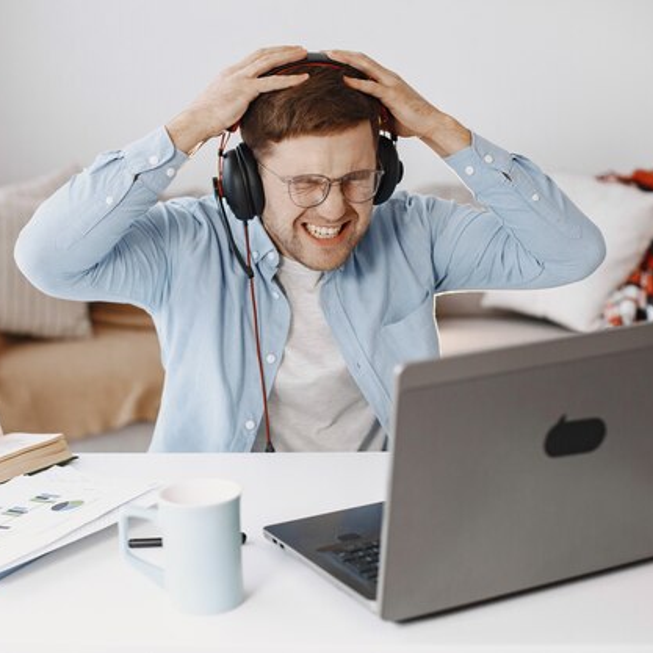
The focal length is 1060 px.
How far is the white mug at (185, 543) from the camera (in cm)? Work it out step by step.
Edge pixels: (197, 479), (197, 614)
Physical size ≈ 12.4 cm
Apparent size = 614 - 479 = 135 px
Distance from the camera = focal length × physical size / apparent size = 1060 × 12.4 / 135 = 97.4 cm
